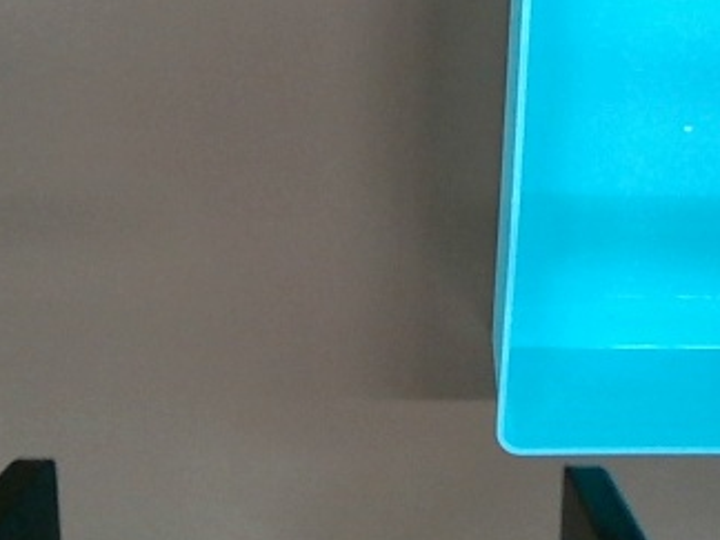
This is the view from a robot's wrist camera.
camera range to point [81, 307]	563 millimetres
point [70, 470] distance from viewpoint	615 millimetres
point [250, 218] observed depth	535 millimetres
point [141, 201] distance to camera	532 millimetres
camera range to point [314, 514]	626 millimetres
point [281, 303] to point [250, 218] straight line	60 millimetres
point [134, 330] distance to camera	569 millimetres
